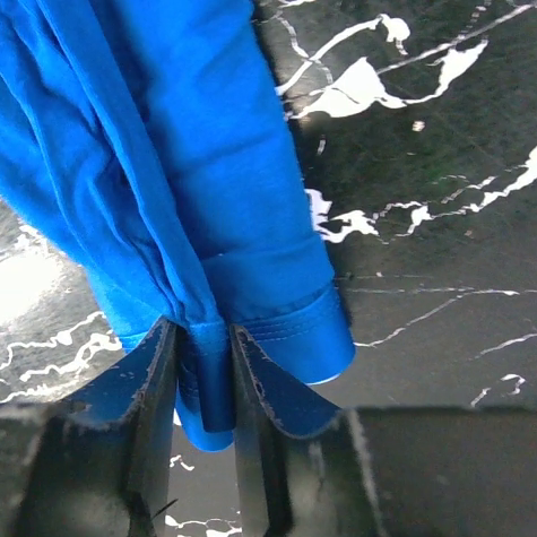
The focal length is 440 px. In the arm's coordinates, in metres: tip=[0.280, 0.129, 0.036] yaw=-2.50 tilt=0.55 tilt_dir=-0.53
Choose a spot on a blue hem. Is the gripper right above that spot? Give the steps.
Blue hem: at (209, 373)
Going straight down, the gripper lands at: (202, 333)
Offset right in the picture ≈ 0.009 m
Offset up in the picture ≈ 0.002 m
Picture right, in the arm's axes = (cos(yaw), sin(yaw)) = (cos(-2.50), sin(-2.50)) = (-0.801, -0.598)
Picture up, in the arm's axes = (-sin(yaw), cos(yaw)) = (0.598, -0.801)
Move = offset right × picture right + offset up × picture up = 0.009 × (-0.801, -0.598) + 0.002 × (0.598, -0.801) = (-0.006, -0.007) m
Target = tip + move = (0.280, 0.129) + (-0.006, -0.007) = (0.274, 0.122) m
Distance to move = √((-0.006)² + (-0.007)²) = 0.009 m
Lined up (within 0.02 m)? 0.009 < 0.02, so yes
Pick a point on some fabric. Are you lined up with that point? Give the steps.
Fabric: at (136, 147)
Going straight down, the gripper lands at: (202, 333)
Offset right in the picture ≈ -0.013 m
Offset up in the picture ≈ 0.061 m
Picture right, in the arm's axes = (cos(yaw), sin(yaw)) = (cos(-2.50), sin(-2.50)) = (-0.801, -0.598)
Picture up, in the arm's axes = (-sin(yaw), cos(yaw)) = (0.598, -0.801)
Move = offset right × picture right + offset up × picture up = -0.013 × (-0.801, -0.598) + 0.061 × (0.598, -0.801) = (0.047, -0.041) m
Target = tip + move = (0.280, 0.129) + (0.047, -0.041) = (0.327, 0.088) m
Distance to move = √(0.047² + (-0.041)²) = 0.062 m
Lined up (within 0.02 m)? 0.062 ≥ 0.02, so no
